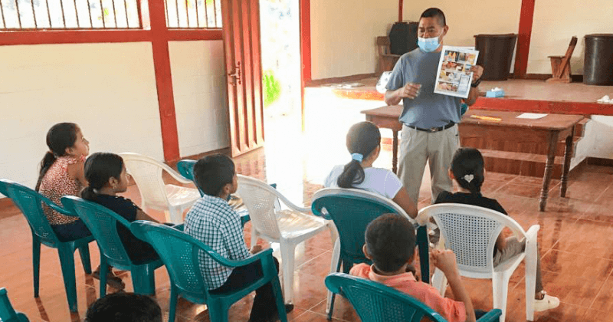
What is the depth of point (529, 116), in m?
4.172
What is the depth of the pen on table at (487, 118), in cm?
411.5
